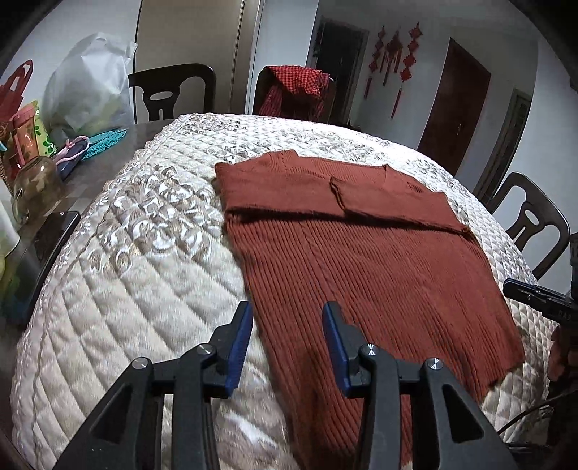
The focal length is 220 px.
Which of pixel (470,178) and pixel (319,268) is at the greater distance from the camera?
pixel (470,178)

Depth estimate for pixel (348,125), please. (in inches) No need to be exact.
about 123 inches

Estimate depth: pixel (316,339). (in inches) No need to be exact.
about 5 inches

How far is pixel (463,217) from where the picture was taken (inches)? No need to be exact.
about 13 inches

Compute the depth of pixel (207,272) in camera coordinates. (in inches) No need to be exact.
about 7 inches

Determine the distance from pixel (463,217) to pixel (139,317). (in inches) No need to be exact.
about 20 inches

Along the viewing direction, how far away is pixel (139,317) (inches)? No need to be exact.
about 5 inches

